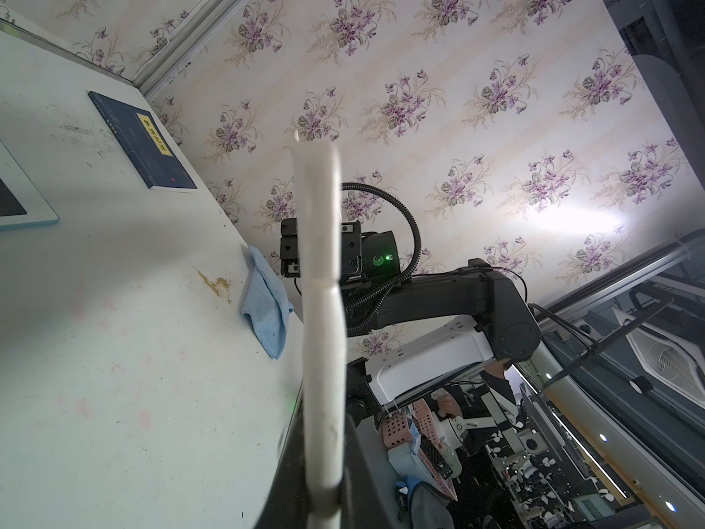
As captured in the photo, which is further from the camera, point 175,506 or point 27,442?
point 175,506

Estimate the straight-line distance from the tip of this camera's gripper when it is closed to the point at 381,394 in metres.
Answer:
0.422

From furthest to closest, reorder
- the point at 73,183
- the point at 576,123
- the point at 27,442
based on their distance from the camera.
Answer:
the point at 576,123 → the point at 73,183 → the point at 27,442

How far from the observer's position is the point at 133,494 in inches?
9.70

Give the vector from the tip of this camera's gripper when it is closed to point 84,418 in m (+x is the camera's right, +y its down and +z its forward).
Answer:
(-0.227, 0.077, 0.145)

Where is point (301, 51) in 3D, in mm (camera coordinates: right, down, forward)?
(-127, -483, 701)

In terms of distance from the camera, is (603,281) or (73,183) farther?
(603,281)

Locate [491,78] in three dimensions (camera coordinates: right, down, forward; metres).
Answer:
(0.319, -0.408, 0.720)

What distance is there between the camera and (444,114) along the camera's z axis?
73.7cm

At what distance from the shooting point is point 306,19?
27.01 inches

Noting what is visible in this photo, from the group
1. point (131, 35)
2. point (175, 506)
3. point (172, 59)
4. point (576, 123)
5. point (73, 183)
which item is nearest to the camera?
point (175, 506)

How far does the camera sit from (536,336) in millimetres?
459

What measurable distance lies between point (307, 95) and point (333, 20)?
163 millimetres

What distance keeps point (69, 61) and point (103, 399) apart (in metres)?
0.565

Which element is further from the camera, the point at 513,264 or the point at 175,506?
the point at 513,264

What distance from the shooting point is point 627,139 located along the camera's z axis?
2.450ft

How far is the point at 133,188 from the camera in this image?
0.452 meters

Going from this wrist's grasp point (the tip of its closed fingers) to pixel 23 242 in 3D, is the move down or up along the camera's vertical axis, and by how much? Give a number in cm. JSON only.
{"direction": "up", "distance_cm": 7.0}

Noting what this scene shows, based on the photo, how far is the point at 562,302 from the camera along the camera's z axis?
2.696 feet

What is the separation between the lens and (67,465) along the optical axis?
21.5cm

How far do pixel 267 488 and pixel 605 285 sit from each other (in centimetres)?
86.8

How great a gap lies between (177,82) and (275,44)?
26.5cm

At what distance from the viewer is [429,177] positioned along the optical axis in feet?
2.526

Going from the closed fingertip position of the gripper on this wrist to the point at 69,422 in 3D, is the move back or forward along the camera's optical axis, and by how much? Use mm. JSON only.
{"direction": "forward", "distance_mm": 134}

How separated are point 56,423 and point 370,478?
299 millimetres

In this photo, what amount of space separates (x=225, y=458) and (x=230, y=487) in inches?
1.17

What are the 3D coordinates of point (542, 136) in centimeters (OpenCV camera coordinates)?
(44.6, -28.6, 74.7)
